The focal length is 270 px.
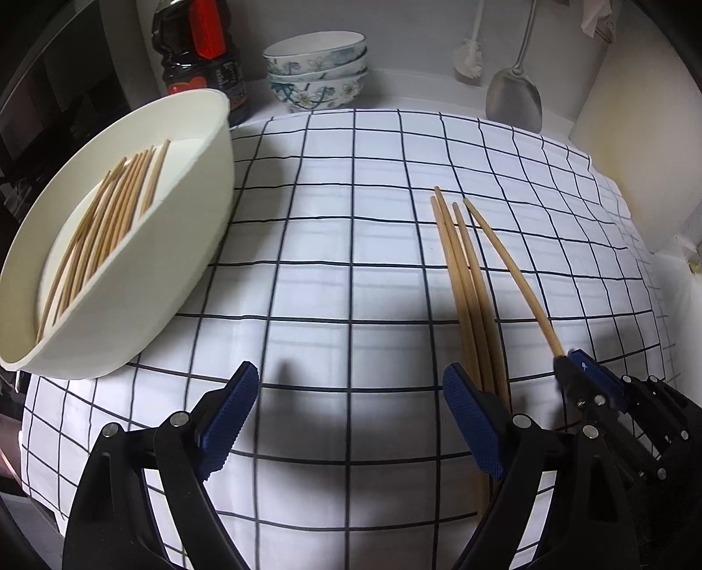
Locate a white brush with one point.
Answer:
(470,57)

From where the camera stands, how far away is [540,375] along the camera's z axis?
0.138m

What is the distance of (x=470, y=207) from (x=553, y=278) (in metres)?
0.091

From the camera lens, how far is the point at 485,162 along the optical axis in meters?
0.234

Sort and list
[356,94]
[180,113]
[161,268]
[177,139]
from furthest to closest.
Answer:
[356,94], [177,139], [180,113], [161,268]

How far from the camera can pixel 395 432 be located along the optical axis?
126 millimetres

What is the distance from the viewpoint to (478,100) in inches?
12.06

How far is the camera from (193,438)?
0.064 m

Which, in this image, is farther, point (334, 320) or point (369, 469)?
point (334, 320)

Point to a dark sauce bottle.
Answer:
(198, 57)

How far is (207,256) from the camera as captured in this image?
155 millimetres

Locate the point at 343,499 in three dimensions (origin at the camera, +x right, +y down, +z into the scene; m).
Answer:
(-0.004, 0.104, 0.107)

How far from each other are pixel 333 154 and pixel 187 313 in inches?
7.28

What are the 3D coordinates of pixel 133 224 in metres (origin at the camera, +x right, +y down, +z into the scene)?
(-0.182, -0.058, 0.165)

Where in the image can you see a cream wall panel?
(636, 154)

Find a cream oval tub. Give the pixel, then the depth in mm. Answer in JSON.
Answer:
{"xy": [176, 246], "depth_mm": 115}

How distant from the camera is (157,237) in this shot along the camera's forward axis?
9.8 centimetres

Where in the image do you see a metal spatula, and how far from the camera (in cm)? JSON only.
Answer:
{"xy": [513, 97], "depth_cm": 22.6}

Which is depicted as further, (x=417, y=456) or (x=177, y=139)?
(x=177, y=139)

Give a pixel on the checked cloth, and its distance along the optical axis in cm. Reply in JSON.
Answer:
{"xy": [334, 228], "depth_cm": 18.7}

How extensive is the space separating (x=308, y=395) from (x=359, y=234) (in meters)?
0.111

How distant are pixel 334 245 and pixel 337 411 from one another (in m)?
0.105

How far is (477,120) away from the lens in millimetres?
241
